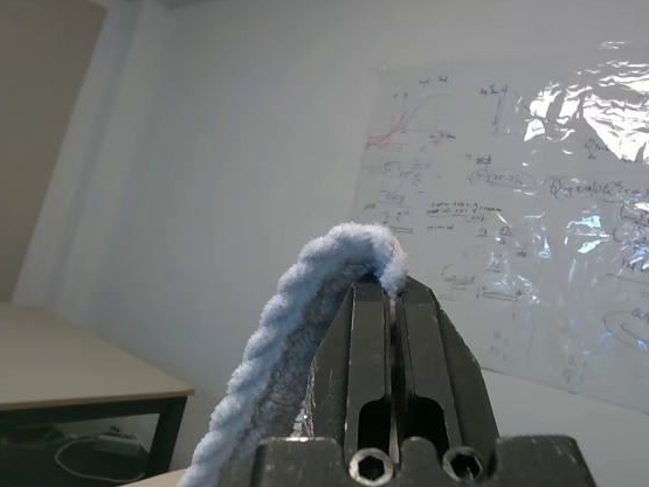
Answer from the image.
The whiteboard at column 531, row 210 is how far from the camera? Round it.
~128 centimeters
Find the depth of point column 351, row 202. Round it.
~161 centimeters
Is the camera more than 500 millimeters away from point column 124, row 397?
Yes
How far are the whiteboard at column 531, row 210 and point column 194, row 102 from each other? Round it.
~164 centimeters
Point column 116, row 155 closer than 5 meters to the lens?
Yes
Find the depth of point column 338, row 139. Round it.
~170 centimeters
